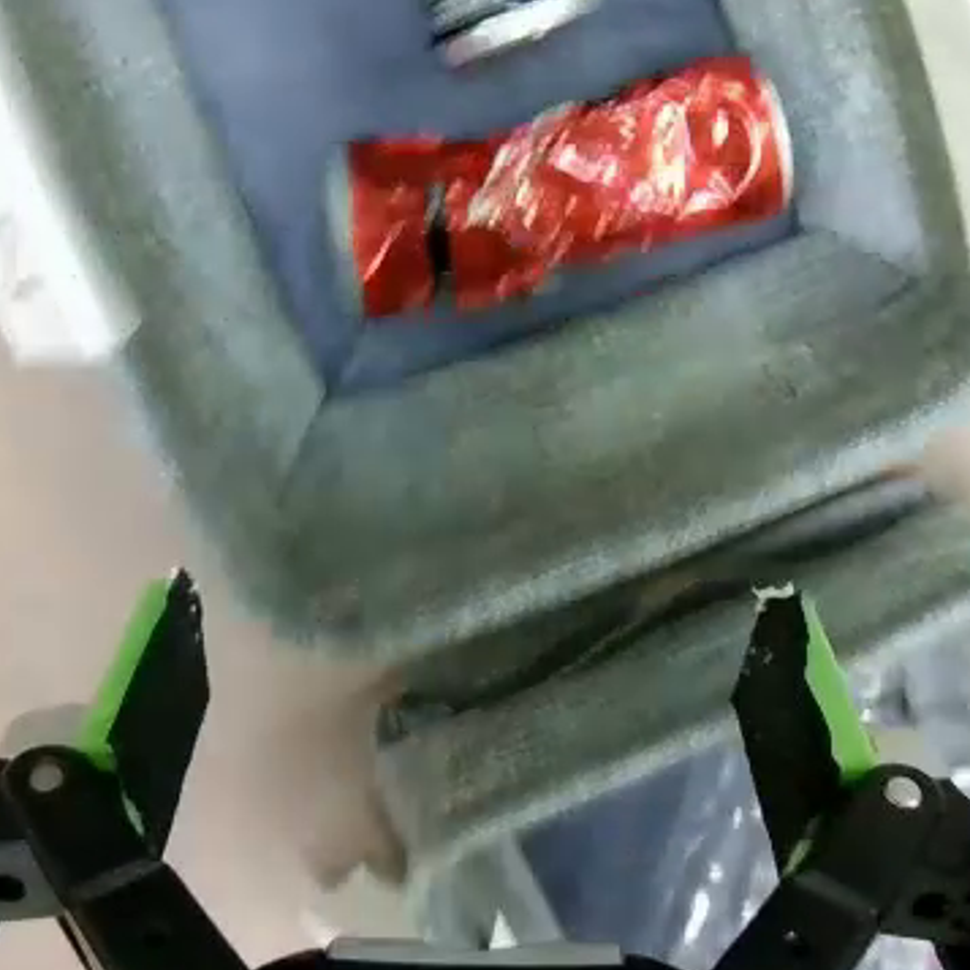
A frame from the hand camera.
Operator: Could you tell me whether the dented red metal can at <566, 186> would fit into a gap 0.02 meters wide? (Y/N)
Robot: N
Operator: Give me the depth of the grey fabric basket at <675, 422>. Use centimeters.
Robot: approx. 27.7 centimeters
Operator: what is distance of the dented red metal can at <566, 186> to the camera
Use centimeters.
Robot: approx. 25.6 centimeters
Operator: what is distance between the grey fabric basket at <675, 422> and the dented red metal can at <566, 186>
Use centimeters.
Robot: approx. 7.6 centimeters
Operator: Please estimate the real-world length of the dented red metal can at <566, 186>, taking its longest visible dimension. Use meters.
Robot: approx. 0.122 meters
